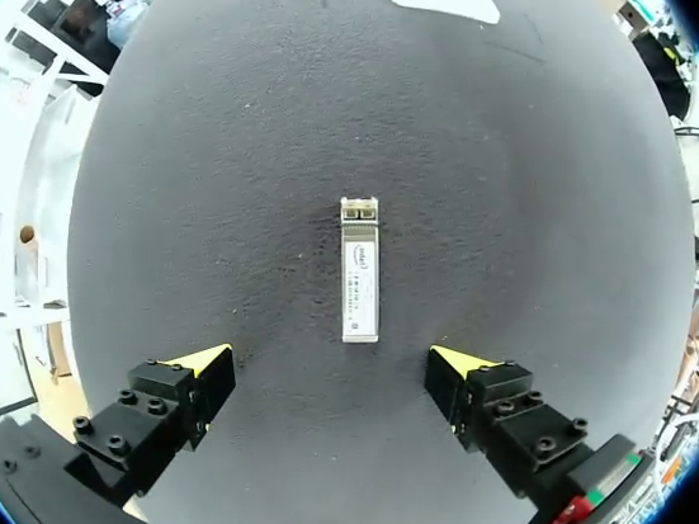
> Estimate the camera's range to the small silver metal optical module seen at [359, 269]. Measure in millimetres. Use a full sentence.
In this image, the depth of the small silver metal optical module seen at [359, 269] is roughly 100 millimetres.
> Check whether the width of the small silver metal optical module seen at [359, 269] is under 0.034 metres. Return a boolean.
True
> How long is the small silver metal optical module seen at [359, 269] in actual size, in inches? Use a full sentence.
Along its longest axis, the small silver metal optical module seen at [359, 269] measures 2.2 inches.
